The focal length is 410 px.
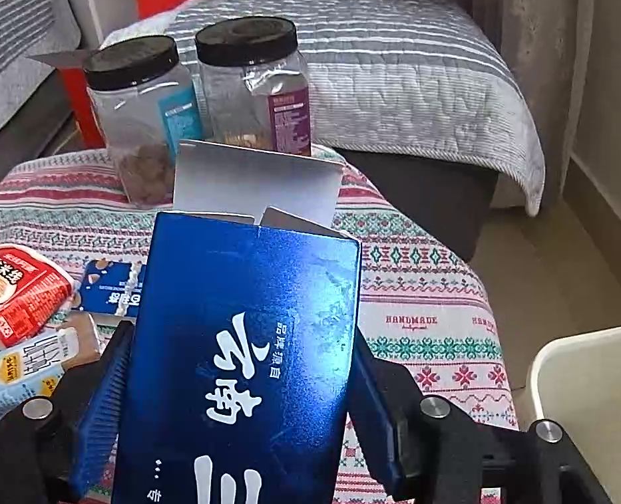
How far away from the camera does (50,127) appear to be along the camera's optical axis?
0.96 m

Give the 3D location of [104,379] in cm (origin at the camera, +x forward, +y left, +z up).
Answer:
(8.0, 4.5, -2.9)

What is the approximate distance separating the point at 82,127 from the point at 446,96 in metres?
0.82

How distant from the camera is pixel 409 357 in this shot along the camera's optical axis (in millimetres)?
290

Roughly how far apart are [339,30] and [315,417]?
469 millimetres

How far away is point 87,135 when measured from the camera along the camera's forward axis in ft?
2.78

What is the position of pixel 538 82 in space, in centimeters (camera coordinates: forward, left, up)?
(56.0, -38.9, 26.4)

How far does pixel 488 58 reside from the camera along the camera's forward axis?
43.0 centimetres

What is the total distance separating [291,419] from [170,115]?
330 mm

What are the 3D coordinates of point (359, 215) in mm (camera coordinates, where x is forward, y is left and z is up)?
(380, -46, 33)

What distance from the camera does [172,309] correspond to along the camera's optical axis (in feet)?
0.31

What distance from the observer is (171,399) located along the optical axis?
0.291 ft

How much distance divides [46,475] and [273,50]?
0.34m

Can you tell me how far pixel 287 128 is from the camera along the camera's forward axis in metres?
0.37

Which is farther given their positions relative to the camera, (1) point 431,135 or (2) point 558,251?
(2) point 558,251

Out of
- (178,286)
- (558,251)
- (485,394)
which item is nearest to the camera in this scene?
(178,286)

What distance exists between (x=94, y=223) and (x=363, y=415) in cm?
38.3

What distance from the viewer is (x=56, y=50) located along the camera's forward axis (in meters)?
0.91

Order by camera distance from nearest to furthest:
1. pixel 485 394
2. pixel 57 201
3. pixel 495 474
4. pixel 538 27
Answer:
pixel 495 474, pixel 485 394, pixel 57 201, pixel 538 27

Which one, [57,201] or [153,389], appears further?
[57,201]

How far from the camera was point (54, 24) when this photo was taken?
0.88 meters

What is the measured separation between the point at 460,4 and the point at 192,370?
0.79 m
